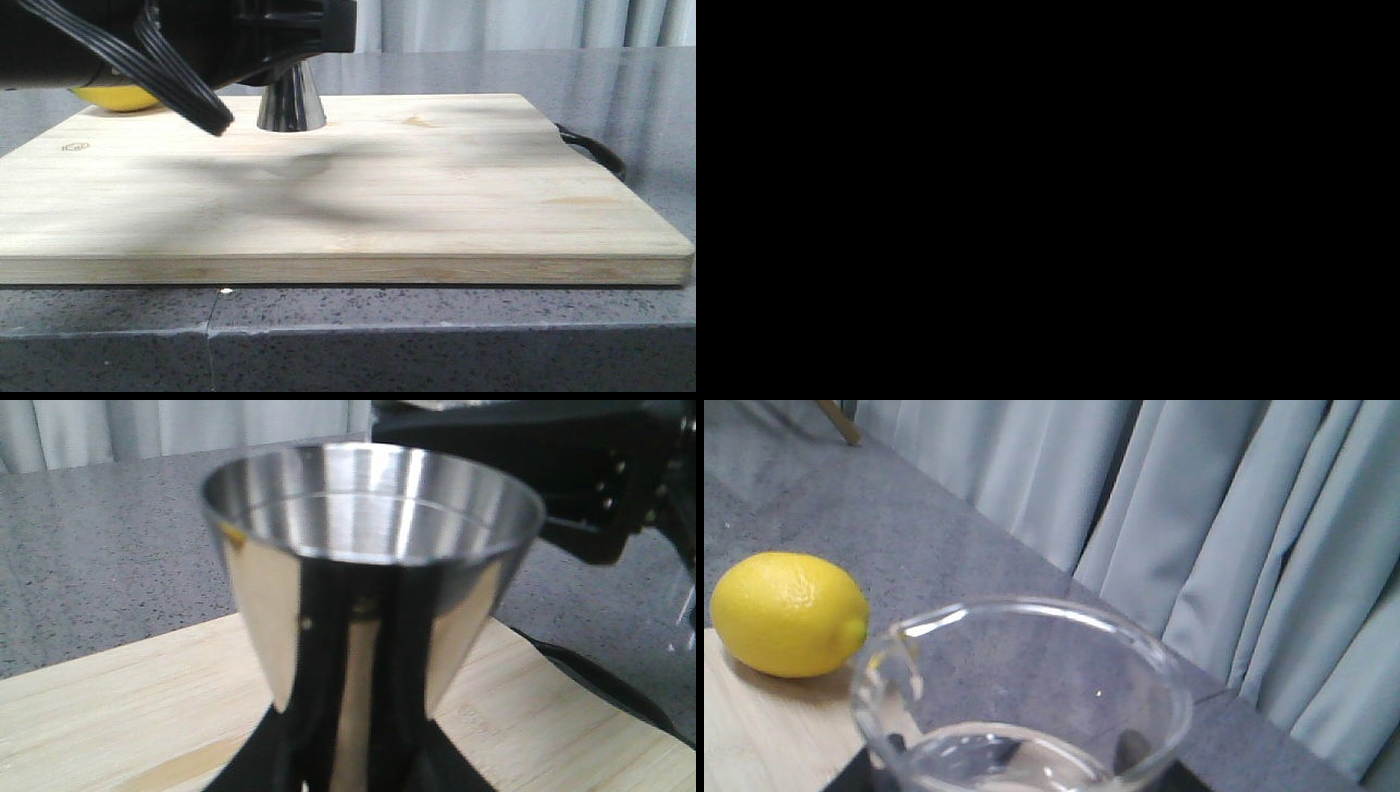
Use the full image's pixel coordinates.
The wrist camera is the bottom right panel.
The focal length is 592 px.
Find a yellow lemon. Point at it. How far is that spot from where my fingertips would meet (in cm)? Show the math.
Where the fingertips would meet: pixel (1019, 775), depth ≈ 11.7 cm
Yellow lemon: pixel (788, 612), depth ≈ 29.2 cm
Forward = object depth - fingertip depth = 29.2 - 11.7 = 17.5 cm
Right of the fingertips ≈ -11.2 cm
Down from the fingertips ≈ -3.3 cm
Straight-line distance = √(forward² + right² + down²) = √(17.5² + (-11.2)² + (-3.3)²) = 21.0 cm
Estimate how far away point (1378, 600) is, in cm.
46.7
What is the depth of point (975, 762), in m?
0.114
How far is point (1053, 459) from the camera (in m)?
0.653
